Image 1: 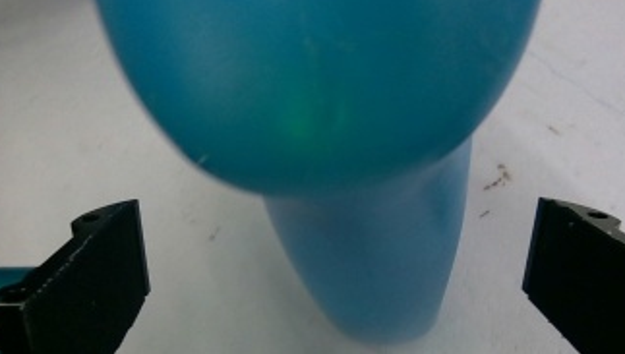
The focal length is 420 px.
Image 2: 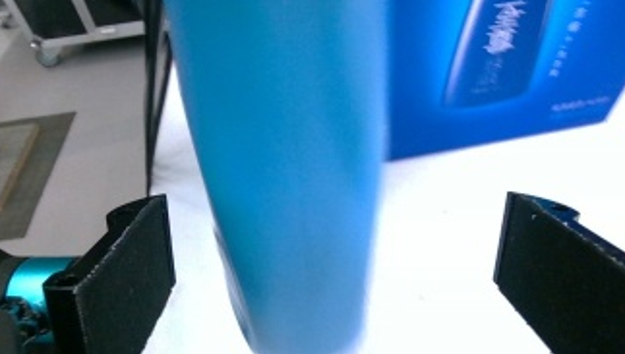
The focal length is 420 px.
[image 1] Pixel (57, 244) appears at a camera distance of 215 millimeters.
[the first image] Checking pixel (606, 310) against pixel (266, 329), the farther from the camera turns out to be pixel (266, 329).
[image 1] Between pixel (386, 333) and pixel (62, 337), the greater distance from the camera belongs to pixel (386, 333).
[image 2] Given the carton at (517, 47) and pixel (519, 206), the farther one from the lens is the carton at (517, 47).
